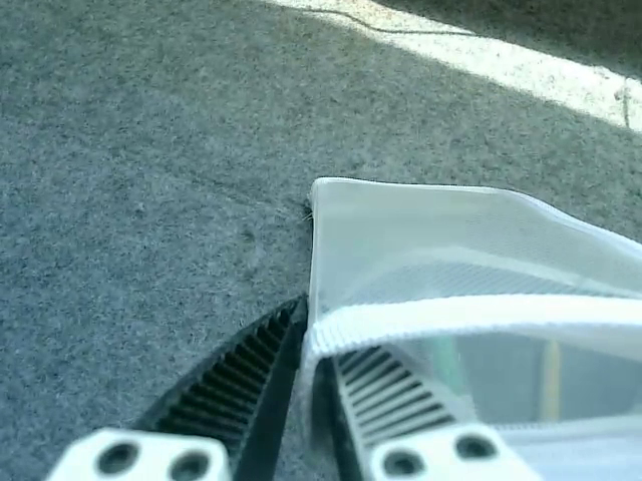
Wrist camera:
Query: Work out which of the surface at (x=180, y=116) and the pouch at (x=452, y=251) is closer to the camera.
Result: the pouch at (x=452, y=251)
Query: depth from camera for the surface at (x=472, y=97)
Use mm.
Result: 327 mm
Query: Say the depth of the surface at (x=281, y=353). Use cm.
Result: 11.1 cm
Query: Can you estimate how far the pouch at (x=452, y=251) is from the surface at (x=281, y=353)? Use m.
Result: 0.184 m
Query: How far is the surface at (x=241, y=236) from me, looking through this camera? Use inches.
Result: 11.3 in
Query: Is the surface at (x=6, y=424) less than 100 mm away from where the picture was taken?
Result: nope
